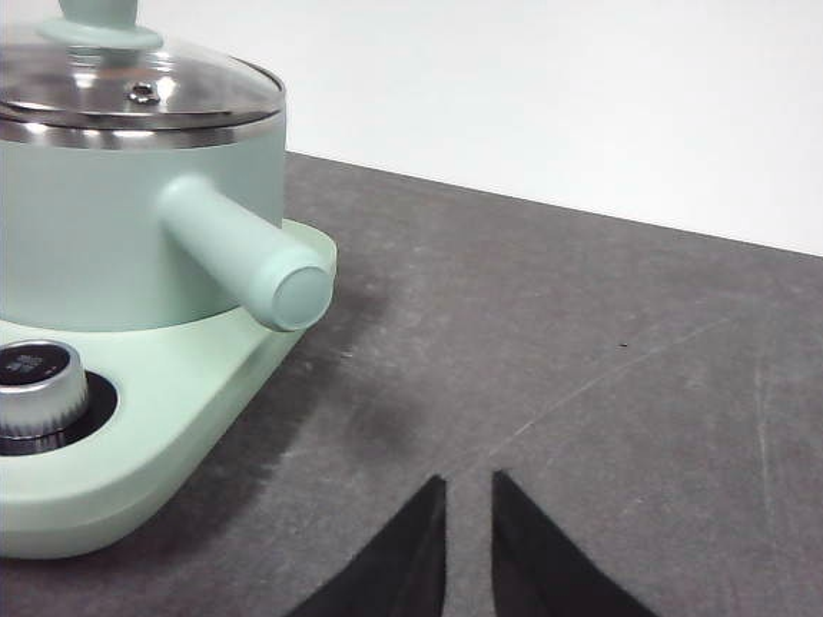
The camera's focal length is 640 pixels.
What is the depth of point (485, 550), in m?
0.282
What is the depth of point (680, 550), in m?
0.299
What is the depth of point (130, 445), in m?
0.225
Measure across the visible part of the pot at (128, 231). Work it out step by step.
Real span ≈ 13.0 cm
Opposite edges: (165, 39), (165, 325)
Span in pixels = 325 - 39 = 286 px
